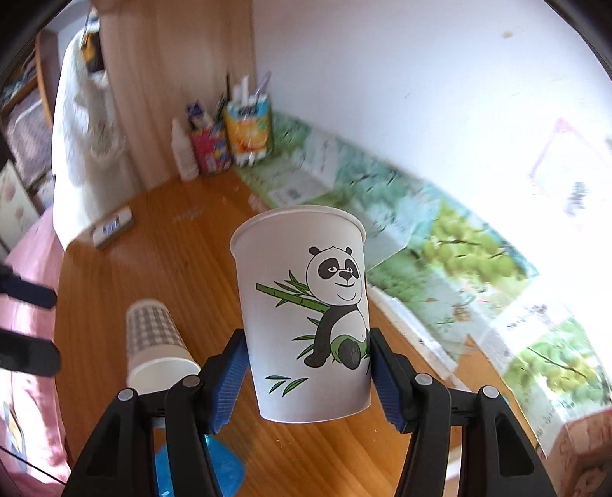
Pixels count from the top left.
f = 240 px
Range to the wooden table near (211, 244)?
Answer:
31.8 cm
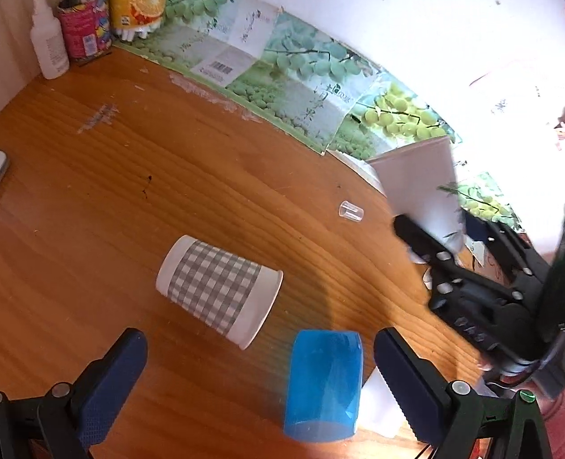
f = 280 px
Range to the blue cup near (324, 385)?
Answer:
20.2 cm
